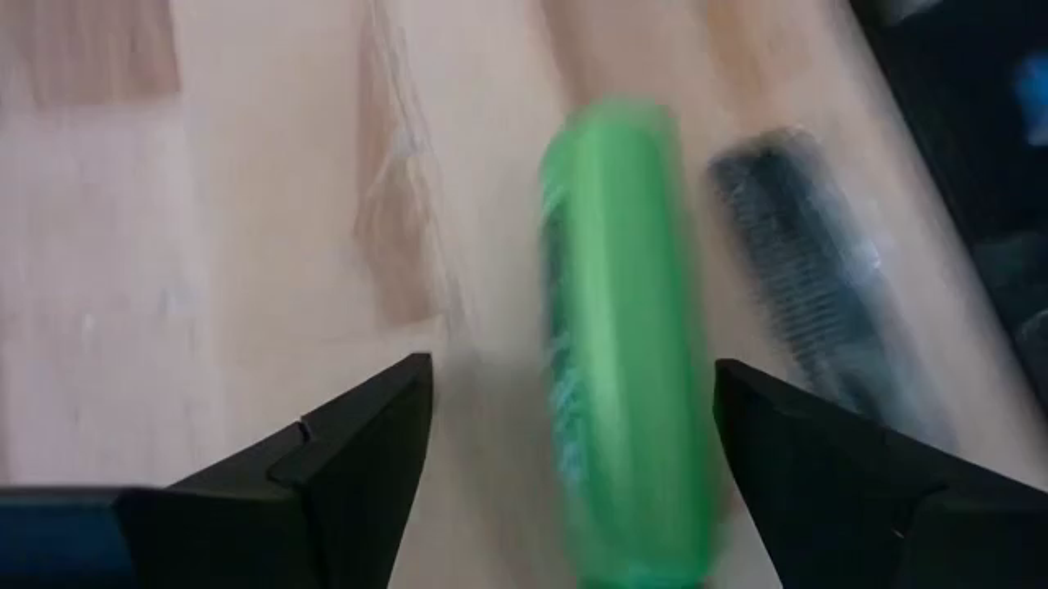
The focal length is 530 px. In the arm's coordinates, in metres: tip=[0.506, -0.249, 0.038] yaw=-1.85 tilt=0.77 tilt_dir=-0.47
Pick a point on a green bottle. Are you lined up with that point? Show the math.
Green bottle: pixel (631, 373)
Going straight down, the gripper lands at: (576, 391)
Gap right in the picture ≈ 0.000 m
Gap up in the picture ≈ -0.004 m
Picture right, in the arm's axes = (cos(yaw), sin(yaw)) = (cos(-1.85), sin(-1.85)) = (-0.276, -0.961)
Picture up, in the arm's axes = (-sin(yaw), cos(yaw)) = (0.961, -0.276)
Move = gap right × picture right + gap up × picture up = 0.000 × (-0.276, -0.961) + (-0.004) × (0.961, -0.276) = (-0.004, 0.001) m
New position = tip + move = (0.506, -0.249) + (-0.004, 0.001) = (0.502, -0.248) m
Distance to move = √((-0.004)² + 0.001²) = 0.004 m
Lined up (within 0.02 m)? 0.004 < 0.02, so yes
